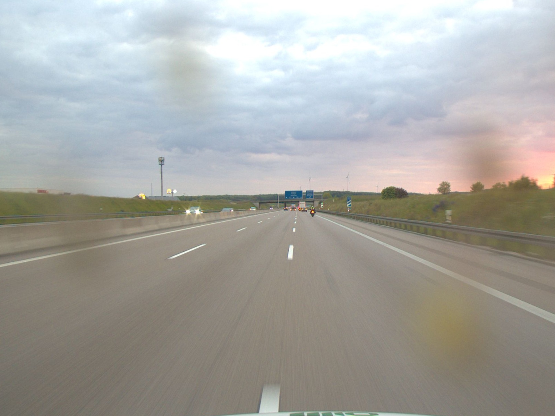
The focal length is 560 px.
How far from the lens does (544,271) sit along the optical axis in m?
13.0

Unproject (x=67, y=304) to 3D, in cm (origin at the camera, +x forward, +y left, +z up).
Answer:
(869, 318, -140)

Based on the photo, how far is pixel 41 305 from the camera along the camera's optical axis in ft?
28.3

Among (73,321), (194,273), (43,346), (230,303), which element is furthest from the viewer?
(194,273)

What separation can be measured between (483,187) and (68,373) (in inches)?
1370

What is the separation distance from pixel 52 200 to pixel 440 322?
252ft

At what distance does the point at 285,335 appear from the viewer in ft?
21.4

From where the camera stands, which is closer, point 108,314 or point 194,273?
point 108,314

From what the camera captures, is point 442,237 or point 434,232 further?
point 434,232

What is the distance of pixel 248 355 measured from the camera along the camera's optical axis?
225 inches

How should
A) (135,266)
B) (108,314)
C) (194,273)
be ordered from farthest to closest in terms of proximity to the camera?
(135,266), (194,273), (108,314)

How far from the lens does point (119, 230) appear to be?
2740 cm

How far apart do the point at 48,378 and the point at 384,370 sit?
9.88 ft

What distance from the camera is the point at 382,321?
24.0 ft

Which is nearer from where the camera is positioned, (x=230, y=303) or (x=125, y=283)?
(x=230, y=303)

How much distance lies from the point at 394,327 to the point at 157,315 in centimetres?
317

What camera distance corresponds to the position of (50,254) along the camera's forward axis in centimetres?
1688

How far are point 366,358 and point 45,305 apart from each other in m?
5.30

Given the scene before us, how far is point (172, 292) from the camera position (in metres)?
9.77

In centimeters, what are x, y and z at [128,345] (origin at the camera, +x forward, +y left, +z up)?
(610, 159, -141)

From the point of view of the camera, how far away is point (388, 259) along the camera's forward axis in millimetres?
15908

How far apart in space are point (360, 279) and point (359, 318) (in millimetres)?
4073

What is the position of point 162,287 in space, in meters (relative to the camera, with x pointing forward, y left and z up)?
(10.43, 2.11, -1.40)
